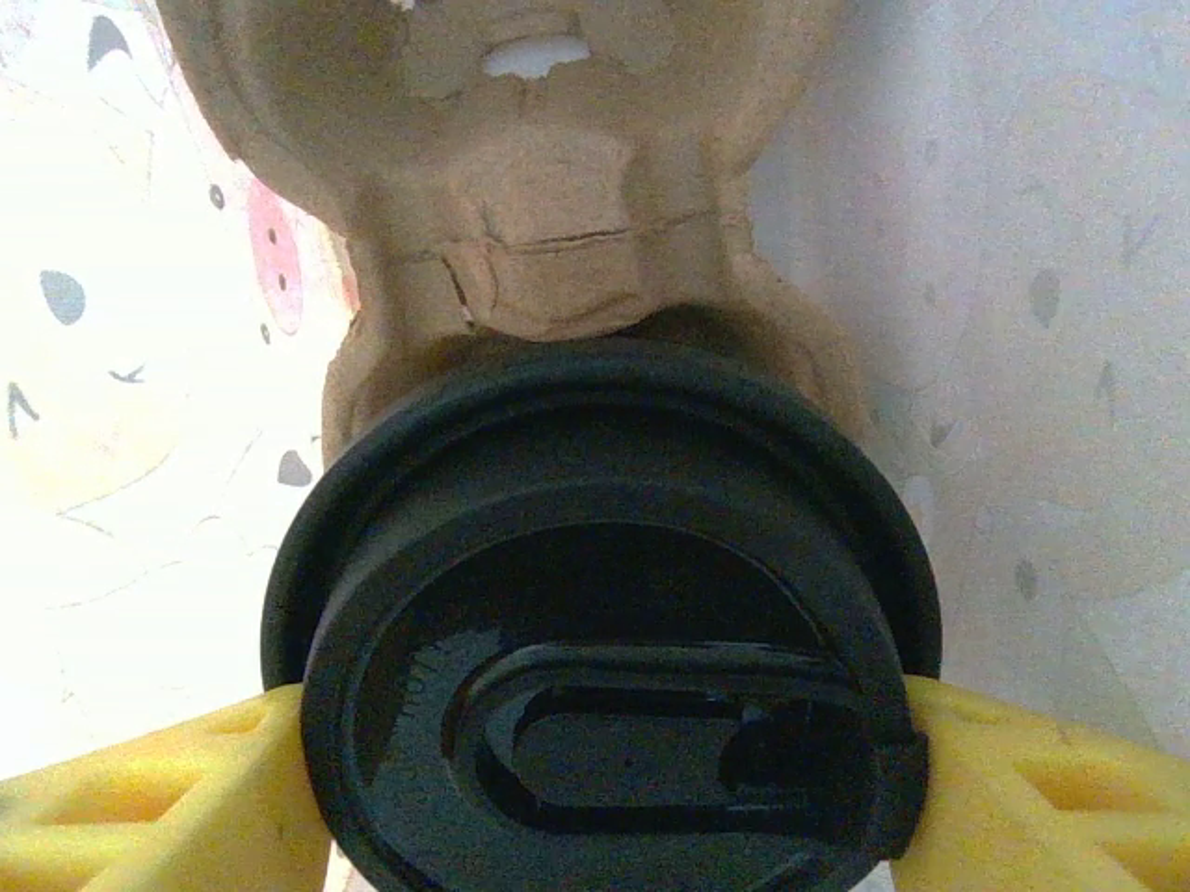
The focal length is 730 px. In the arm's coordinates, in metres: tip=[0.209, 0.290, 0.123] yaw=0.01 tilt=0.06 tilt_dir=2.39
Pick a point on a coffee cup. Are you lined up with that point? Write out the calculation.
Coffee cup: at (605, 614)
Spot straight below the gripper: (605, 721)
Offset right in the picture ≈ 0.001 m
Offset up in the picture ≈ 0.024 m
Picture right, in the arm's axes = (cos(yaw), sin(yaw)) = (cos(0.01), sin(0.01)) = (1.000, 0.010)
Picture up, in the arm's axes = (-sin(yaw), cos(yaw)) = (-0.010, 1.000)
Move = offset right * picture right + offset up * picture up = 0.001 * (1.000, 0.010) + 0.024 * (-0.010, 1.000) = (0.001, 0.024) m
Goal = tip + move = (0.209, 0.290) + (0.001, 0.024) = (0.210, 0.314) m
Length of the move = sqrt(0.001^2 + 0.024^2) = 0.024 m
Lined up (within 0.02 m)? 0.024 >= 0.02, so no
